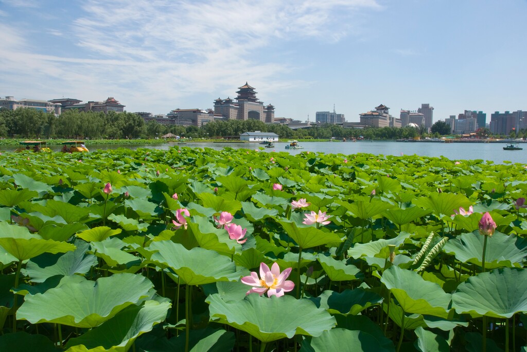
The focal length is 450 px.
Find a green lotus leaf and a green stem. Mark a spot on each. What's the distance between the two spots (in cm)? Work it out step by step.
Green lotus leaf: at (85, 301), depth: about 169.7 cm
Green stem: at (16, 295), depth: about 177.5 cm
Offset in the image plane: about 30.0 cm
Depth offset = 177.5 - 169.7 = 7.8 cm
Total distance = sqrt(offset in the image plane^2 + depth offset^2) = sqrt(30.0^2 + 7.8^2) = 31.0 cm
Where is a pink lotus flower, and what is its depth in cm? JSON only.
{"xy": [269, 281], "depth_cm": 176.2}
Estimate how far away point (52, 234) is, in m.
1.861
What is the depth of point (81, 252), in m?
1.843
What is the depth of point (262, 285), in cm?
176.0
